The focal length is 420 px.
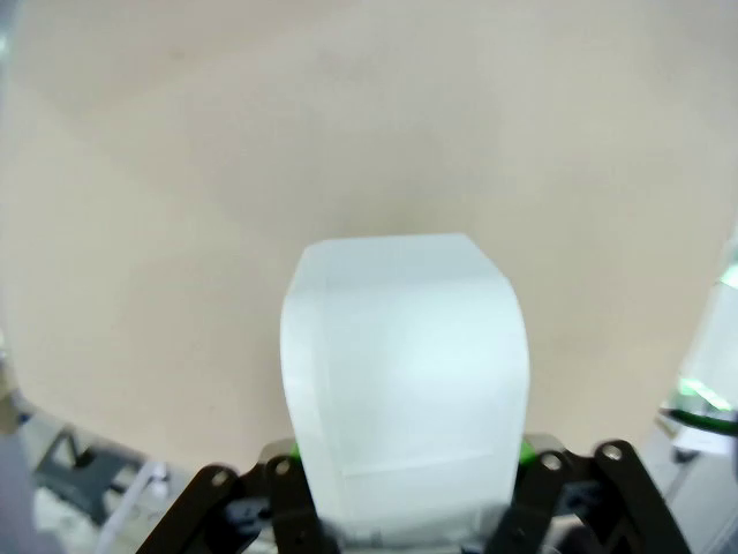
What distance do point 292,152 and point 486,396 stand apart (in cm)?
20.5

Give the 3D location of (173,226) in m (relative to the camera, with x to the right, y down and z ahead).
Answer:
(-0.130, -0.038, 0.257)

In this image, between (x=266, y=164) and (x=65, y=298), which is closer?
(x=266, y=164)

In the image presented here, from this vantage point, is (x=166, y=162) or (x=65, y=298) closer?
(x=166, y=162)

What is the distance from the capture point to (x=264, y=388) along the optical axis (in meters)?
0.295

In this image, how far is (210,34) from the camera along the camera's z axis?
0.215 m

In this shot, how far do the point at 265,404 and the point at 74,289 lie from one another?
178 mm

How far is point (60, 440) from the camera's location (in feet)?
3.959

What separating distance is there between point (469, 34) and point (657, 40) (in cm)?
14.6

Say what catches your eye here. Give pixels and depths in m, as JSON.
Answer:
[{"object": "small white box", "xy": [404, 369], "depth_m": 0.076}]

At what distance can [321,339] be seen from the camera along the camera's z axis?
2.97 inches

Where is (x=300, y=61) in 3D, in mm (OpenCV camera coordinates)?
(-41, -132, 223)

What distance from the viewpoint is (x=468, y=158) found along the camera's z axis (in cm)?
24.3

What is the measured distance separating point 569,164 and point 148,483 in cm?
178.0

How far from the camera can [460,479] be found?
3.23 inches

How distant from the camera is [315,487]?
0.080m

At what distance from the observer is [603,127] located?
0.764ft

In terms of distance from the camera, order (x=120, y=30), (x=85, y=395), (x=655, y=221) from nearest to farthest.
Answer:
(x=120, y=30) → (x=655, y=221) → (x=85, y=395)
